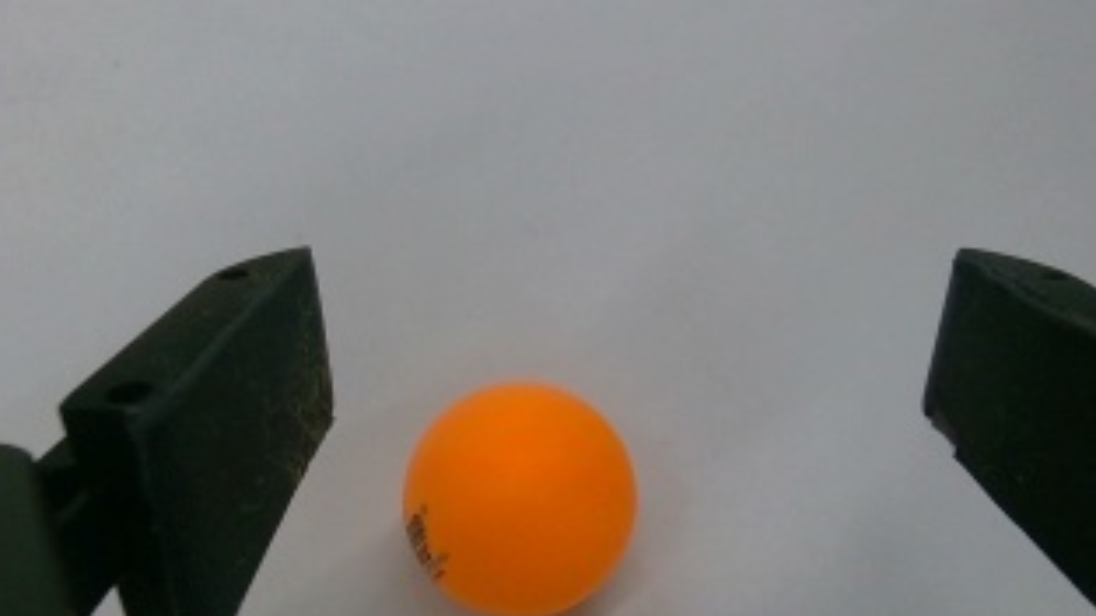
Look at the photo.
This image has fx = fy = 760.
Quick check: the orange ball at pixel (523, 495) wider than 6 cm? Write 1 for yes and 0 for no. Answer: 0
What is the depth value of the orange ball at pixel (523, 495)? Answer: 11.7 cm
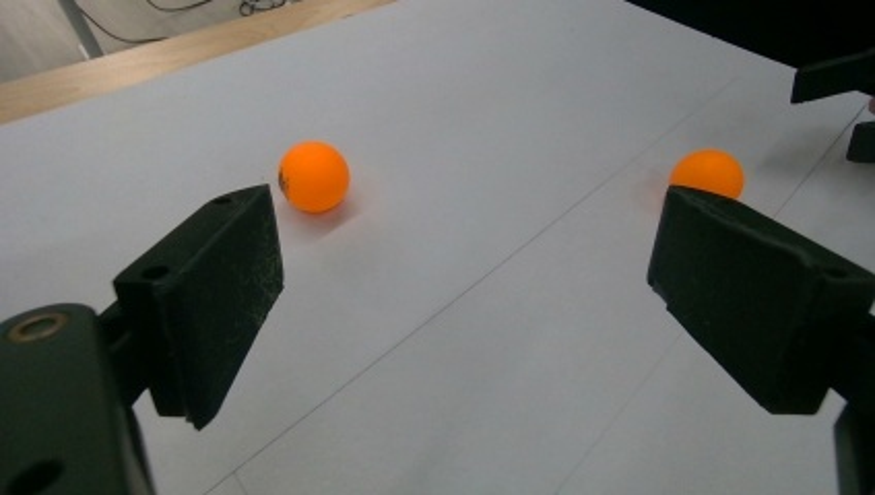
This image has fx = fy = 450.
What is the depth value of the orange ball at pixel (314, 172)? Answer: 24.1 cm
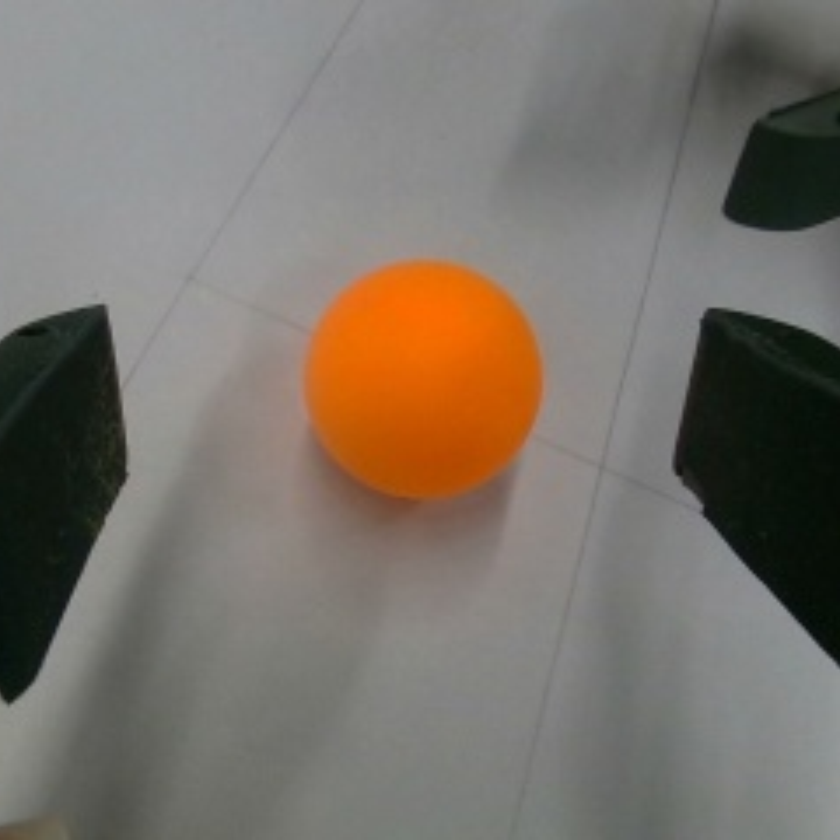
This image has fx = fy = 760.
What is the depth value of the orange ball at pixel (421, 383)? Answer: 11.3 cm
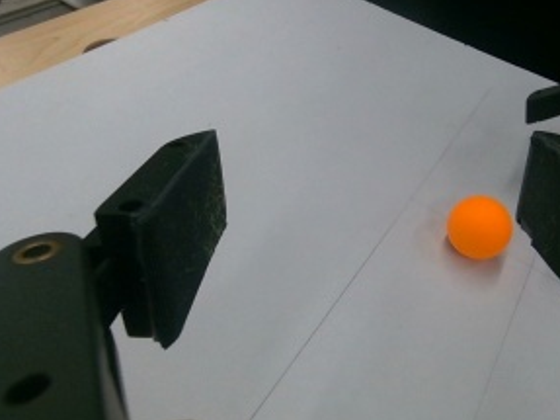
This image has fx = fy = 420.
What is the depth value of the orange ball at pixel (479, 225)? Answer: 25.5 cm
